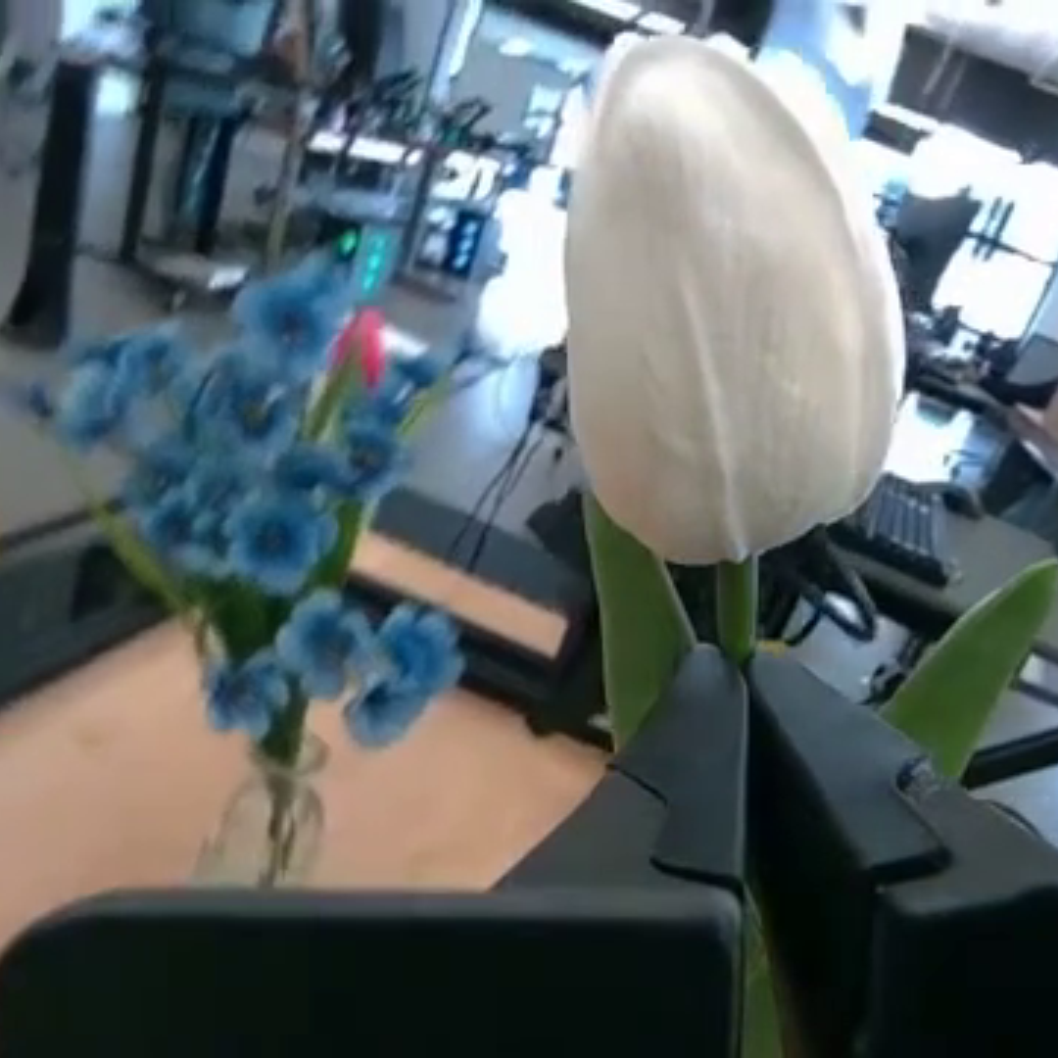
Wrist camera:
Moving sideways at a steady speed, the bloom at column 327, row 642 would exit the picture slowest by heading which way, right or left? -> right
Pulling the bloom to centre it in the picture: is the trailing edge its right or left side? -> left
